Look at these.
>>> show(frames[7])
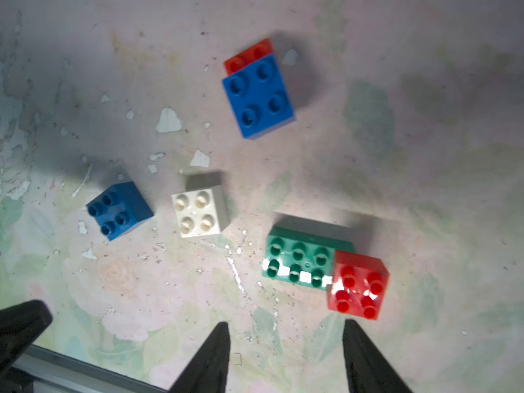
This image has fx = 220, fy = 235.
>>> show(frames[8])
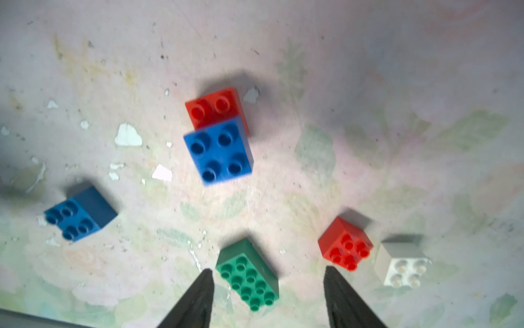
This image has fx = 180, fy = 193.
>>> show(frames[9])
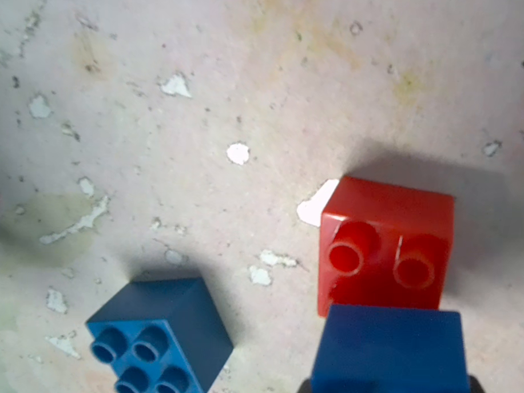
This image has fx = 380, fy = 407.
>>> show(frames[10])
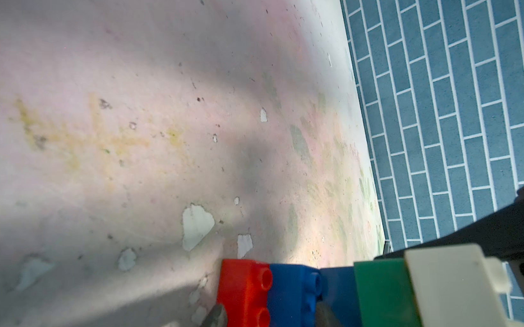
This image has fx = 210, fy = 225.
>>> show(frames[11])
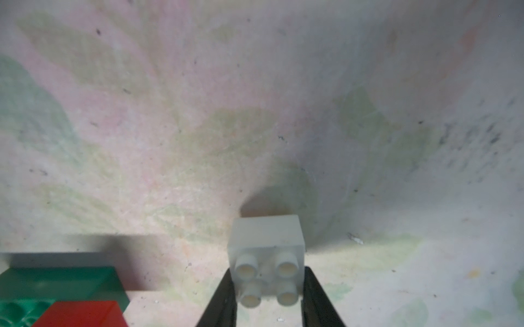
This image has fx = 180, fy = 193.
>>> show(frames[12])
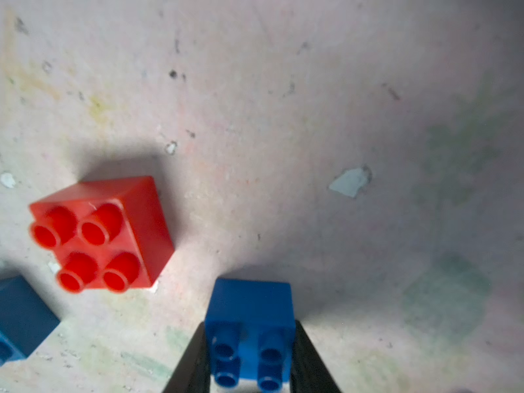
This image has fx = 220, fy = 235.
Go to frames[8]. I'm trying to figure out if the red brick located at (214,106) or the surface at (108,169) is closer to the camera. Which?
The red brick located at (214,106).
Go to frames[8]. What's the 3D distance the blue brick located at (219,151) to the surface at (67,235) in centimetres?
15.7 cm.
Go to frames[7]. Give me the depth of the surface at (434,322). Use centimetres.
16.1 cm.
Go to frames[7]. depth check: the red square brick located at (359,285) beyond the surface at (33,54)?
No.
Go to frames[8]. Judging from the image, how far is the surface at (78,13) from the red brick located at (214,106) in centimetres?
10.6 cm.
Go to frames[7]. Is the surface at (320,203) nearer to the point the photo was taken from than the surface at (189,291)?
Yes.
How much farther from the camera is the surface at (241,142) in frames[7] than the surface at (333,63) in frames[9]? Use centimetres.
7.5 cm.
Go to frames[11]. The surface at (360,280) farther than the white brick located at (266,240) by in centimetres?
3.6 cm.
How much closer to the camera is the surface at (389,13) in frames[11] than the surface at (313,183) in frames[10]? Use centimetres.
14.5 cm.
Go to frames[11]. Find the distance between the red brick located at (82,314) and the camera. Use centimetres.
8.7 cm.
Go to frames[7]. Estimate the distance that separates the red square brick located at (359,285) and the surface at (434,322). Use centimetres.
9.2 cm.
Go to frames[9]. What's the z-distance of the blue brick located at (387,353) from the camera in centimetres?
7.8 cm.
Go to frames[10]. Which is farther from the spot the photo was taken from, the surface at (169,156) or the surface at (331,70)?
The surface at (331,70).
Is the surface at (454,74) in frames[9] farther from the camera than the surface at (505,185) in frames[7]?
No.
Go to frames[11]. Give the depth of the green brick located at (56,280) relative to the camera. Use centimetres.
10.3 cm.
